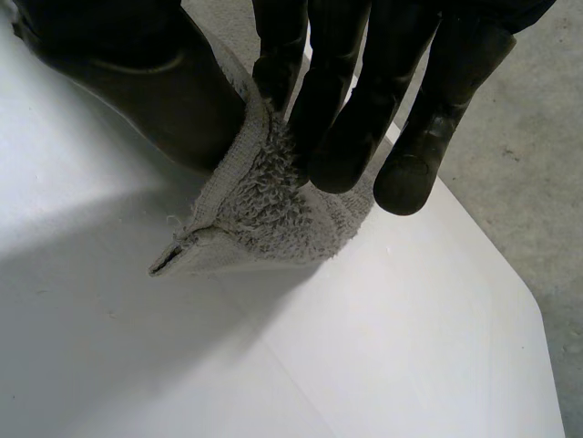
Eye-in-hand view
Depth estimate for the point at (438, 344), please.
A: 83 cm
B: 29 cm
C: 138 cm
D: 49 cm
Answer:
B
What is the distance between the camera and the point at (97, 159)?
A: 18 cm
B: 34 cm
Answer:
A
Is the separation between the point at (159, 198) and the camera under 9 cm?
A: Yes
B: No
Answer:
B
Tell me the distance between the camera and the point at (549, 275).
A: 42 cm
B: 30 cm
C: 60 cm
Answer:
C
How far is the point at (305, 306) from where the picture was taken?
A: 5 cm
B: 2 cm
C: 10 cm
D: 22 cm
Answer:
D
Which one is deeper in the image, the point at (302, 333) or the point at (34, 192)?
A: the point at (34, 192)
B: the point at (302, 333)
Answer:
B
